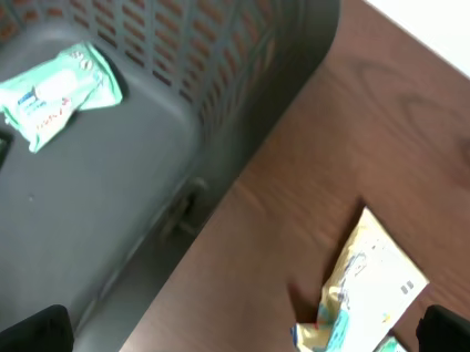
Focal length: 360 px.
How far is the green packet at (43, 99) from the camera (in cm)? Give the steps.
Real size ≈ 11.6 cm
Endpoints: (7, 122), (107, 62)
Apparent size = sqrt((107 - 7)^2 + (122 - 62)^2) = 117 px
Depth = focal length * real size / apparent size = 360 * 11.6 / 117 = 35.7 cm
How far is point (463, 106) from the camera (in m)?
0.53
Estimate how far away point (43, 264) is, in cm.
35.9
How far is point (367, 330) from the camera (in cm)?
42.1
